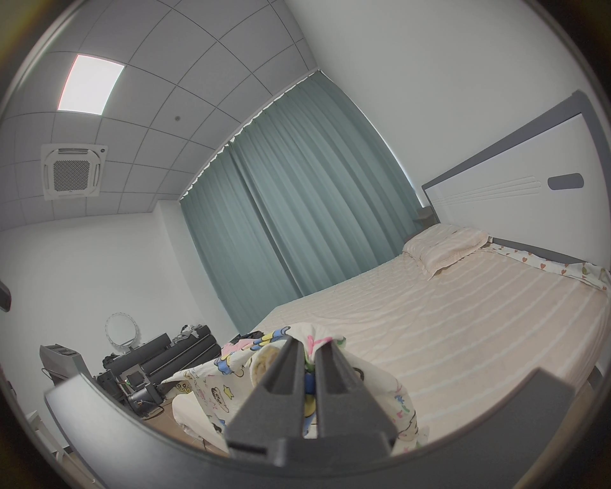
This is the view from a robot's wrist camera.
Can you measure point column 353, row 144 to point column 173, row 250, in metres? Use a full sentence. A string stretched from point column 353, row 144 to point column 173, row 250 would measure 3.07 metres.
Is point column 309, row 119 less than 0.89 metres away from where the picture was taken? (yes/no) no
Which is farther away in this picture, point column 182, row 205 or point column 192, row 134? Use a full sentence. For point column 182, row 205 versus point column 192, row 134, the deeper object is point column 182, row 205.
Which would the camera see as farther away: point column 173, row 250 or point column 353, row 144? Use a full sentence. Of point column 173, row 250 and point column 353, row 144, the one sitting further away is point column 173, row 250.
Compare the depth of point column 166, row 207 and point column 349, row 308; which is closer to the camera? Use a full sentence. Of the two, point column 166, row 207 and point column 349, row 308, the one nearest the camera is point column 349, row 308.
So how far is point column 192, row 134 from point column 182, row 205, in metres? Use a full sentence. Point column 192, row 134 and point column 182, row 205 are 1.57 metres apart.
